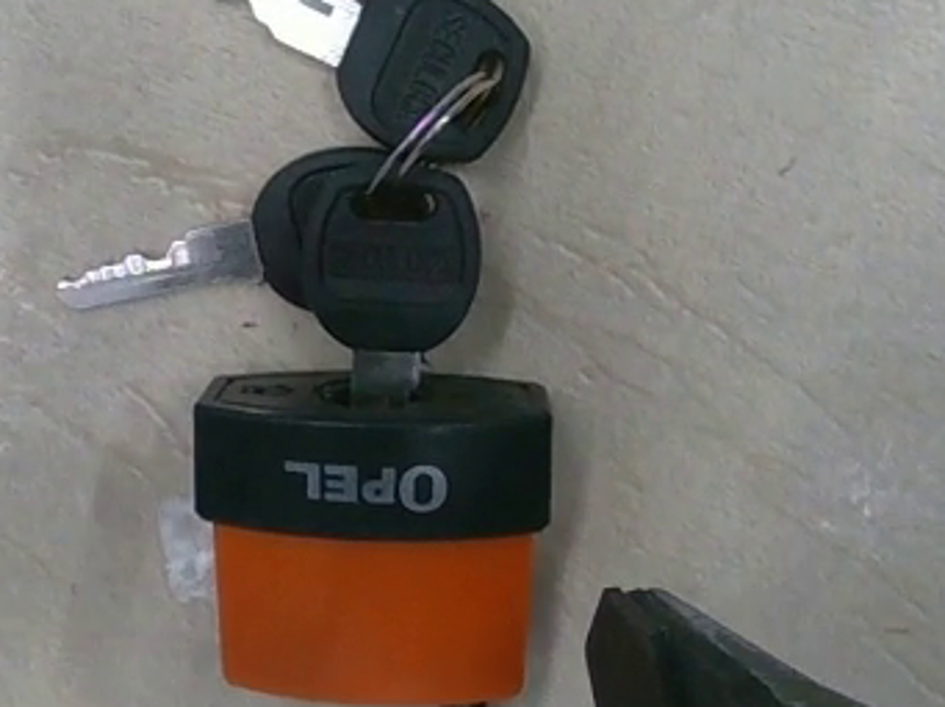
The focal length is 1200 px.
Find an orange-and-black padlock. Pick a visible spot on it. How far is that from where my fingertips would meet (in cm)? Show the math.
Where the fingertips would meet: at (272, 614), depth ≈ 14.8 cm
Orange-and-black padlock: at (378, 505), depth ≈ 15.0 cm
Ahead = object depth - fingertip depth = 15.0 - 14.8 = 0.2 cm
Right of the fingertips ≈ 1.3 cm
Down from the fingertips ≈ -1.3 cm
Straight-line distance = √(ahead² + right² + down²) = √(0.2² + 1.3² + (-1.3)²) = 1.8 cm
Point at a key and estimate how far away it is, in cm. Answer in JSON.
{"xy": [400, 42], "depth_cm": 15.6}
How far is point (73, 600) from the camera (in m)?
0.185
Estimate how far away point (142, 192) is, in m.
0.170
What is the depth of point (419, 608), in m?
0.154
